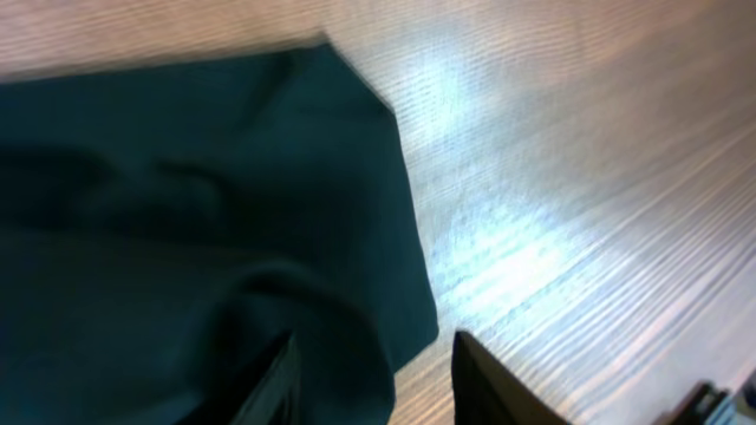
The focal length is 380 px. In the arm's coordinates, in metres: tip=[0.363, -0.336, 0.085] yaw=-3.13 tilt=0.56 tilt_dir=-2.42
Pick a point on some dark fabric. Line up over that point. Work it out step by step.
Dark fabric: at (208, 231)
Spot straight below the gripper: (297, 272)
Error right in the image ≈ -0.035 m
Error up in the image ≈ 0.019 m
Image right, in the arm's axes = (cos(yaw), sin(yaw)) = (cos(-3.13), sin(-3.13)) = (-1.000, -0.012)
Image up, in the arm's axes = (-sin(yaw), cos(yaw)) = (0.012, -1.000)
Move = error right × image right + error up × image up = -0.035 × (-1.000, -0.012) + 0.019 × (0.012, -1.000) = (0.035, -0.019) m
New position = tip + move = (0.363, -0.336) + (0.035, -0.019) = (0.398, -0.355) m
Distance to move = √(0.035² + (-0.019)²) = 0.040 m
Lined up already (within 0.02 m)? 0.040 ≥ 0.02, so no
